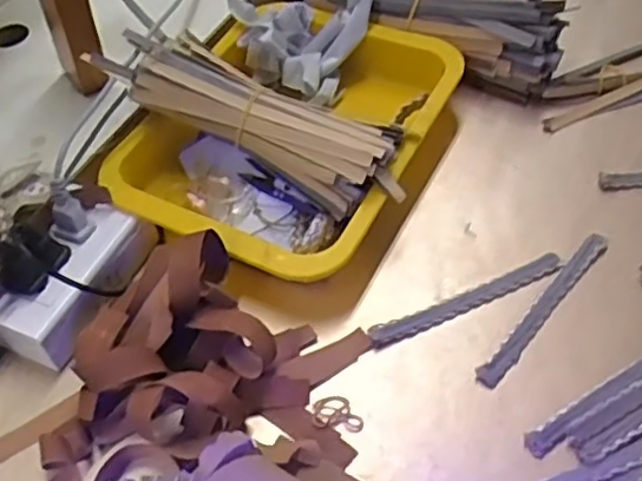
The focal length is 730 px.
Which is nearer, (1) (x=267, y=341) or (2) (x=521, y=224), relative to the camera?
(1) (x=267, y=341)

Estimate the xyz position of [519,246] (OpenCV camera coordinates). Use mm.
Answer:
(135, 4, 505)

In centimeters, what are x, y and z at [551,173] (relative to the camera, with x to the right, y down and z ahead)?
(17.1, -5.0, 55.3)

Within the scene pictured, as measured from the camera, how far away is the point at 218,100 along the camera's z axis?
0.511 meters

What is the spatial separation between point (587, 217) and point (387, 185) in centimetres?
14.4

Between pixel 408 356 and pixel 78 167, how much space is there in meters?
0.285

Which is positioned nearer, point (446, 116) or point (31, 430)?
point (31, 430)

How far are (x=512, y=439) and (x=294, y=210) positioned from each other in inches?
8.41

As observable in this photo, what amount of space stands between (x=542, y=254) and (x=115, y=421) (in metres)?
0.297

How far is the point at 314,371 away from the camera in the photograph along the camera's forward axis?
44.9cm

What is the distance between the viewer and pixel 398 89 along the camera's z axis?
60.5cm

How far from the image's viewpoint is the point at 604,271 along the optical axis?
0.485 m

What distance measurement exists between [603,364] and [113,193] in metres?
0.334

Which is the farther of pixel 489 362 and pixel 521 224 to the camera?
pixel 521 224

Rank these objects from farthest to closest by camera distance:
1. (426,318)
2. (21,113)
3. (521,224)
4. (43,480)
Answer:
(21,113) > (521,224) > (426,318) > (43,480)

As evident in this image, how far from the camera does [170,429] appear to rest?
433 mm

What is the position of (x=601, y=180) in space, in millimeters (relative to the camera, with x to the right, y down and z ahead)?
(201, -43, 535)

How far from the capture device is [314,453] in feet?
1.339

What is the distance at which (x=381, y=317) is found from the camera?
18.51 inches

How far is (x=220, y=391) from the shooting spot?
40.6 centimetres

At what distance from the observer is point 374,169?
0.476 metres

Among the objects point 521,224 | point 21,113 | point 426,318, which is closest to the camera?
point 426,318

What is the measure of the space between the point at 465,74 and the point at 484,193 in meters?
0.111
